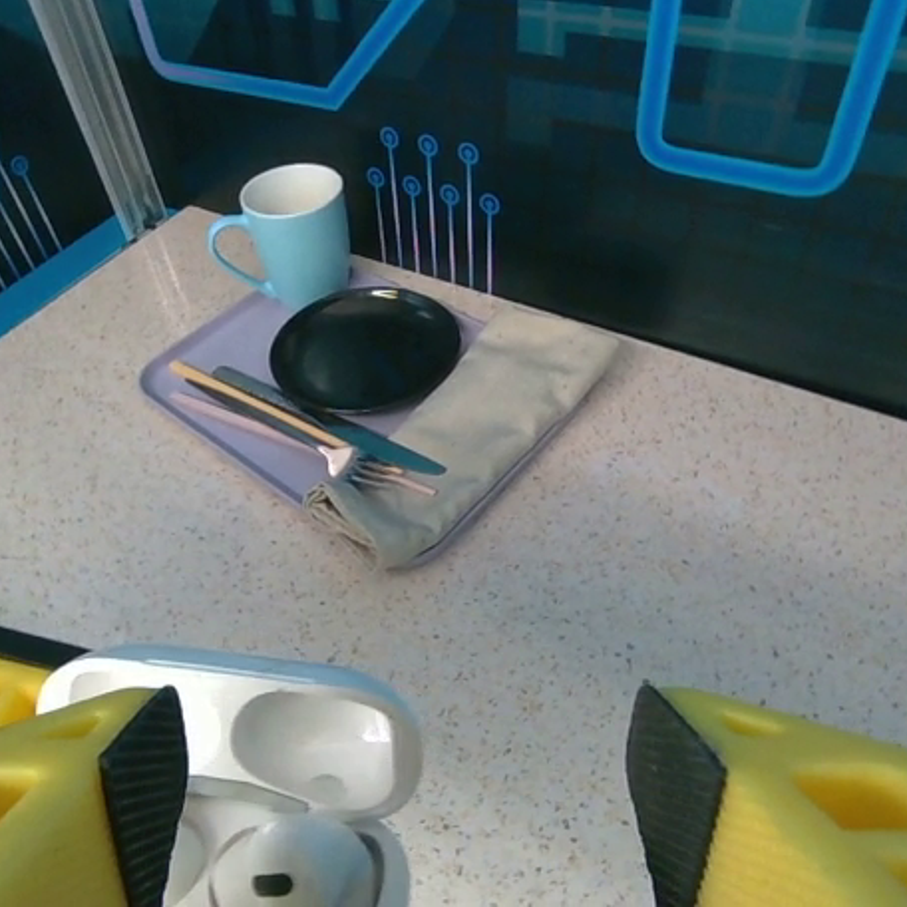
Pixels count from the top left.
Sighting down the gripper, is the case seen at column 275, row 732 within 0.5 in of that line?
No.
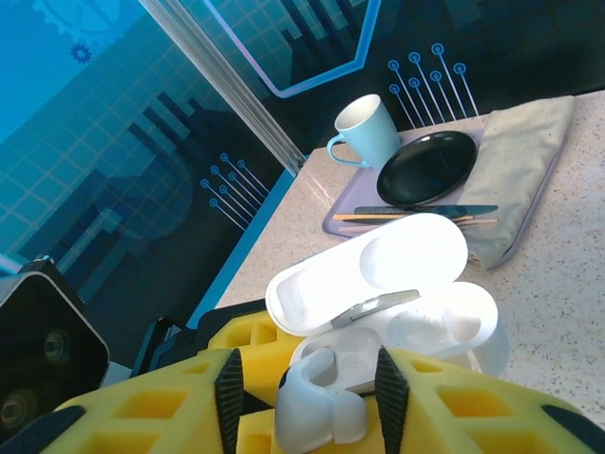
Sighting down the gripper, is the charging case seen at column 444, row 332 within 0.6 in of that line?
No.
